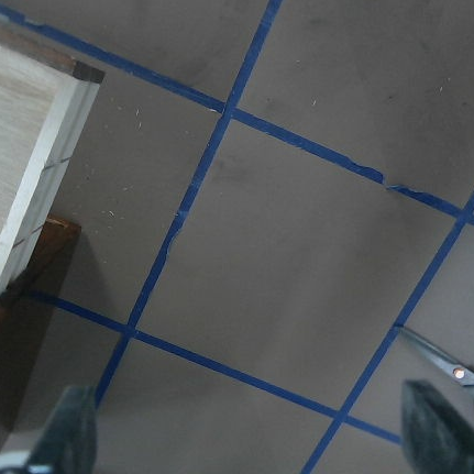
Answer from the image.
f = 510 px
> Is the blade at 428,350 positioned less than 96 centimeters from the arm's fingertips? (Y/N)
Y
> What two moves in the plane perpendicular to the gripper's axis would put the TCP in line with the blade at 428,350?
right by 20.3 centimeters / down by 11.3 centimeters
